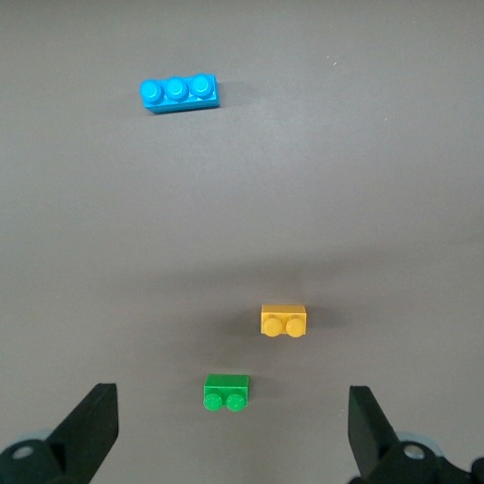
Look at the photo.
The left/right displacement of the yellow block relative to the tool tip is 0.044 m right.
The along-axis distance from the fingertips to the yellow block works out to 0.373 m.
